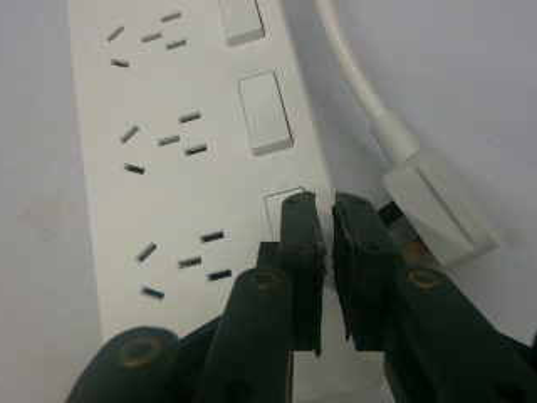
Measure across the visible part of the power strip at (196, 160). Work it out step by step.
True span ≈ 8.6 cm
Edge pixels: (86, 172), (320, 147)
Span in pixels = √((320 − 86)² + (172 − 147)²) = 235 px
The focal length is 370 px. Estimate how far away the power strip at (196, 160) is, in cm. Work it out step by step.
Distance = focal length × true span / span in pixels = 370 × 8.6 / 235 = 13.5 cm
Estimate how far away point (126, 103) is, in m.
0.136
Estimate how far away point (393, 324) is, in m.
0.070
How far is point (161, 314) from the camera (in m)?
0.118
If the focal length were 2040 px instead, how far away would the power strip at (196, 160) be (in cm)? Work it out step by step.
Distance = focal length × true span / span in pixels = 2040 × 8.6 / 235 = 74.7 cm
